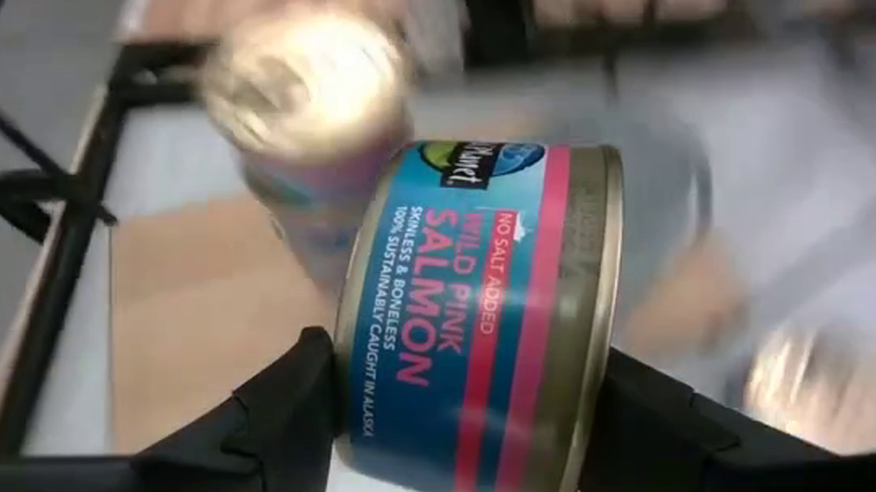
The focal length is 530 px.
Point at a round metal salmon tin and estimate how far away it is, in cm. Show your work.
Pixel: (473, 330)
Edge pixels: (342, 295), (607, 348)
Span in pixels = √((607 - 342)² + (348 - 295)²) = 270 px
Actual span ≈ 4.4 cm
Distance from the camera = focal length · actual span / span in pixels = 530 · 4.4 / 270 = 8.6 cm
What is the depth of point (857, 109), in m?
0.42
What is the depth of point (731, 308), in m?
0.31
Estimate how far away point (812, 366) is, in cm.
28.7
